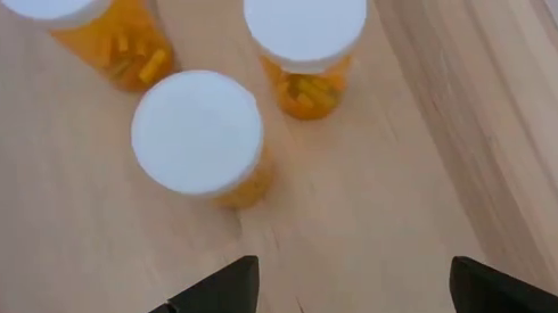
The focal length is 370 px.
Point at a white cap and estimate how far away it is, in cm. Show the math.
Position in the image: (305, 30)
Opposite edges: (253, 36), (359, 36)
Size in the image = 359 - 253 = 106 px
True size ≈ 3.9 cm
Distance = focal length × true size / size in the image = 370 × 3.9 / 106 = 13.6 cm
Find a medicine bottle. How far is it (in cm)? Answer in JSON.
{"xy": [105, 29], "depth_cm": 14.8}
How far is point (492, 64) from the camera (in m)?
0.20
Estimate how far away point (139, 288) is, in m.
0.18
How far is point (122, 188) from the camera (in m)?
0.19
